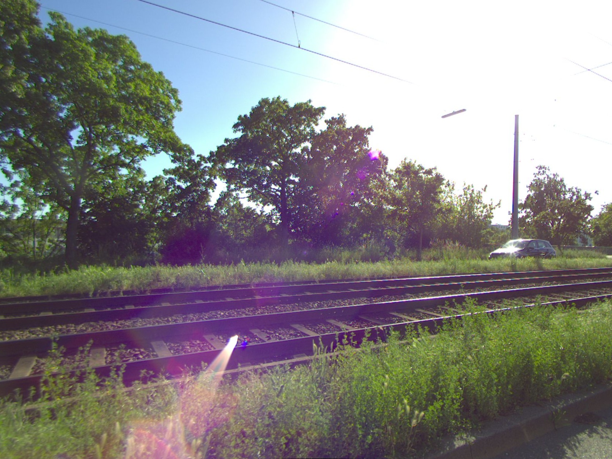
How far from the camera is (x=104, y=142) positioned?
22125mm

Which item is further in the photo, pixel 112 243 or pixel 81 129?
pixel 112 243

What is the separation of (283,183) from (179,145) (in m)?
7.15

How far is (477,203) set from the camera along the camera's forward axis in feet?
124

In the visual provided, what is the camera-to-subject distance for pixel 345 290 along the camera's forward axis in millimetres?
9911

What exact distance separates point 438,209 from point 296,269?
1542 centimetres

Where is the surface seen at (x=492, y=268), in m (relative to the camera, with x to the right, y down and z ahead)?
(7.47, 1.50, 14.79)

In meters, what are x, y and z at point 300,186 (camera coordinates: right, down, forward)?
(-0.38, -3.07, 27.97)

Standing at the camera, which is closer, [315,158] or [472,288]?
[472,288]

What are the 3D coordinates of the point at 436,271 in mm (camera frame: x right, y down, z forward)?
(4674, 1461, 13342)

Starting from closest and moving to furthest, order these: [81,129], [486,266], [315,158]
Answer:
[486,266]
[81,129]
[315,158]

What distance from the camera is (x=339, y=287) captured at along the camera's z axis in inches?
401

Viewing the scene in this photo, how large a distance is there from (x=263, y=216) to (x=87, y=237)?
10440mm

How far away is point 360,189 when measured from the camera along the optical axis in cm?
3100

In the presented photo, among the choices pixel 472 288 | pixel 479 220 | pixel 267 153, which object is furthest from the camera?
pixel 479 220

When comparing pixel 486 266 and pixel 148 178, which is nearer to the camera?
pixel 486 266

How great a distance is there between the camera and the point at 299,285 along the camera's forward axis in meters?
9.67

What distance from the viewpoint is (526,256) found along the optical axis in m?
17.1

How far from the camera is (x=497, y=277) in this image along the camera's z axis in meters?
13.0

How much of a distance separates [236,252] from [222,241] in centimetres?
653

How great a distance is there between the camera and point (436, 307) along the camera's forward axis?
741 centimetres

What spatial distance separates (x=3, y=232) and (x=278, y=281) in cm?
2640

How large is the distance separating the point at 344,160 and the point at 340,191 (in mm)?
4593
